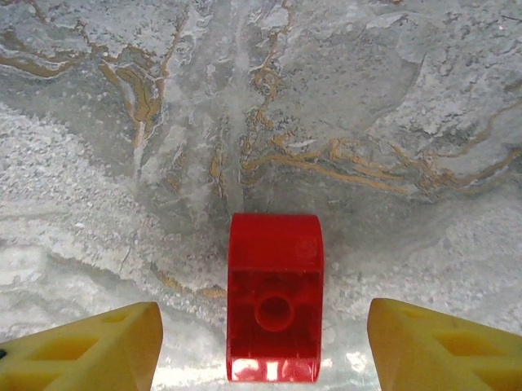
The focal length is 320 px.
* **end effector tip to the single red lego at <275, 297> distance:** 0.7 centimeters.
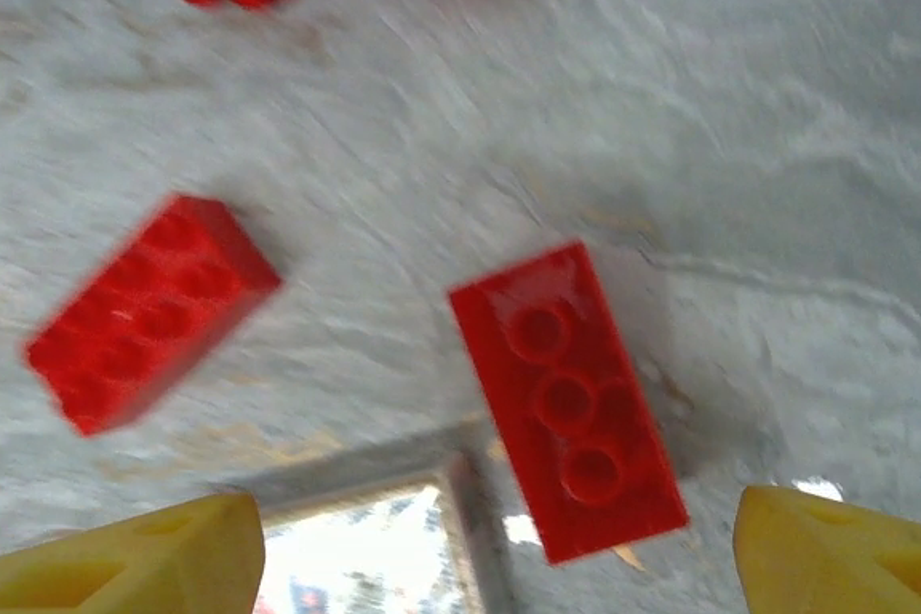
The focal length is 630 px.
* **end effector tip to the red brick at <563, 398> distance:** 4.6 centimeters.
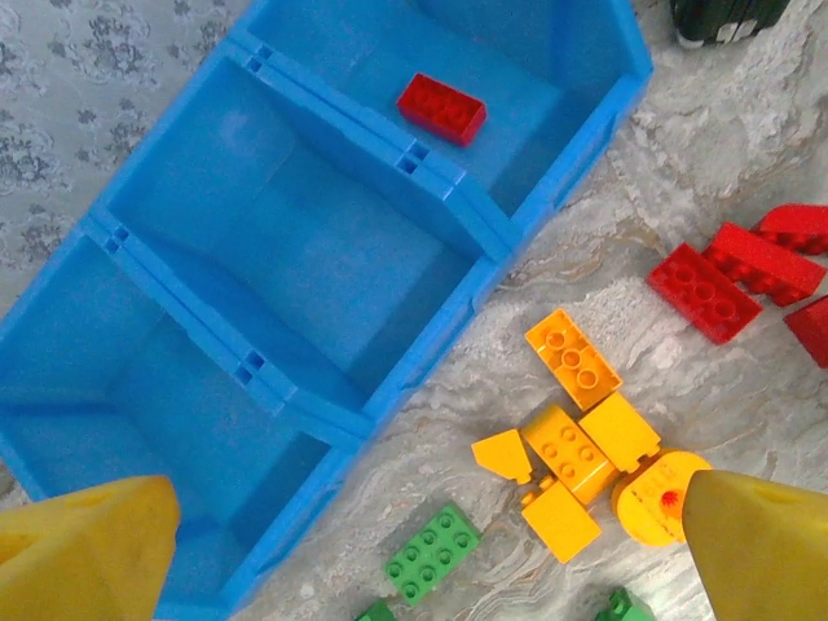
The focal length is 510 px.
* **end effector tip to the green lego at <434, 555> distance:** 27.5 centimeters.
